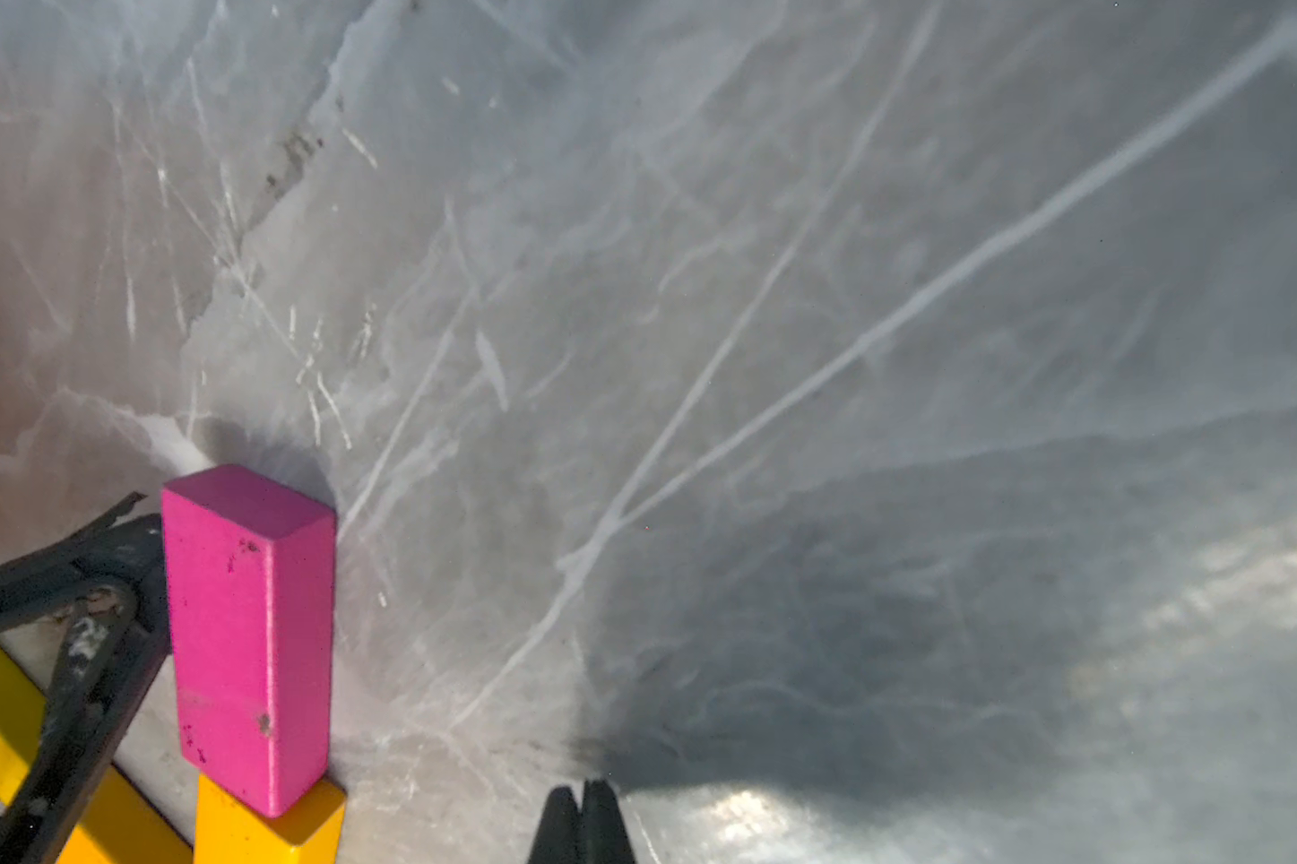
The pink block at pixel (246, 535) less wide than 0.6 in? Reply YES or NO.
NO
